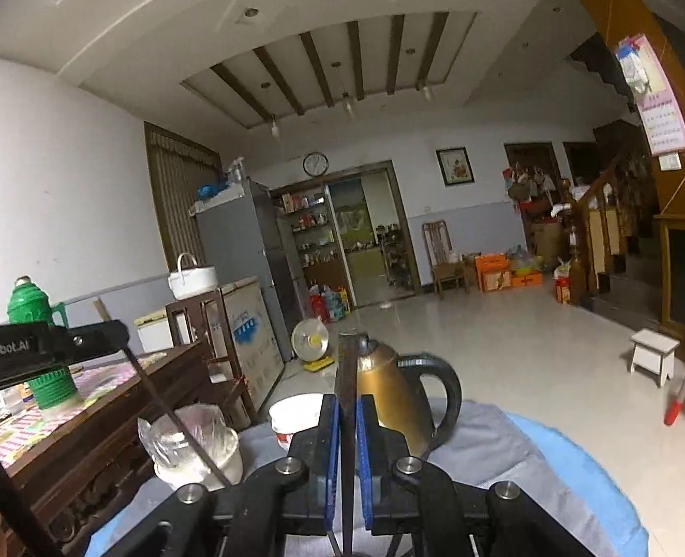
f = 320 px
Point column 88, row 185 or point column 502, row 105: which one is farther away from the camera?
point column 502, row 105
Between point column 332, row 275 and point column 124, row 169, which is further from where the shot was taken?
point column 332, row 275
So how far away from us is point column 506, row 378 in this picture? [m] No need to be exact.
1.7 m
